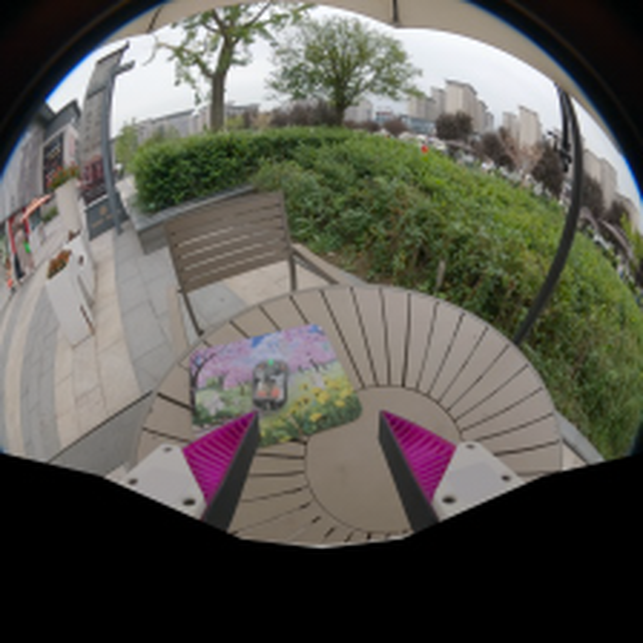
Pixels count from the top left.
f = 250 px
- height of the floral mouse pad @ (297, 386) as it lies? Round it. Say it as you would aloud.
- three centimetres
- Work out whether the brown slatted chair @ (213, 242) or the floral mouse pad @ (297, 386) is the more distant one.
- the brown slatted chair
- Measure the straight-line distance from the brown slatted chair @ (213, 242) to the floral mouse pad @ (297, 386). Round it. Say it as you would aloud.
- seventy-one centimetres
